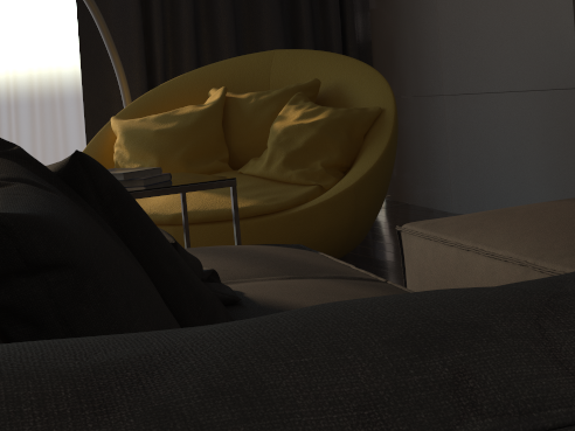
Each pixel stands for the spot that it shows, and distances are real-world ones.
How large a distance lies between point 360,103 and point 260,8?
84.6 inches

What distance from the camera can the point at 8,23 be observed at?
601cm

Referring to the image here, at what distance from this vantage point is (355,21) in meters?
6.78

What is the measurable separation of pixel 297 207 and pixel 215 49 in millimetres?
2588

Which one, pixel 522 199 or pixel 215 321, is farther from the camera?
pixel 522 199

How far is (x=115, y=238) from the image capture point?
1207 mm

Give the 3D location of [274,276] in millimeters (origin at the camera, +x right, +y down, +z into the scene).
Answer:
(-27, 127, 2197)

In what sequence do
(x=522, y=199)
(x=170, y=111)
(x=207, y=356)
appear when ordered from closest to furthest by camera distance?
(x=207, y=356) < (x=170, y=111) < (x=522, y=199)

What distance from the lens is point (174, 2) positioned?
6.18 meters

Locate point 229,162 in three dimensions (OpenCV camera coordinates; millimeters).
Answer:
(-257, -238, 4635)

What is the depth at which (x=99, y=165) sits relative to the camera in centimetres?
128

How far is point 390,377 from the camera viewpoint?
49cm

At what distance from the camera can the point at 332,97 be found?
4679 mm

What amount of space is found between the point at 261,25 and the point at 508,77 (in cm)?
179

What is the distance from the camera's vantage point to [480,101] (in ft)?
18.5

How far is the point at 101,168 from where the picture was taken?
4.18 feet

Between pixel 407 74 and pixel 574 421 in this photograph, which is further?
pixel 407 74

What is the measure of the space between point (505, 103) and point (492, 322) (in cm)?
505

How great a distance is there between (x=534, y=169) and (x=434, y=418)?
500cm

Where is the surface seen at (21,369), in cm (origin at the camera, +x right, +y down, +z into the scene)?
(-12, 7, 49)

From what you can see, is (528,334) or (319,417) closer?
(319,417)

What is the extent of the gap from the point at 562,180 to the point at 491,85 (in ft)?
2.38

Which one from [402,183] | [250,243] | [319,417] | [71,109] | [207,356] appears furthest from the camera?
[402,183]
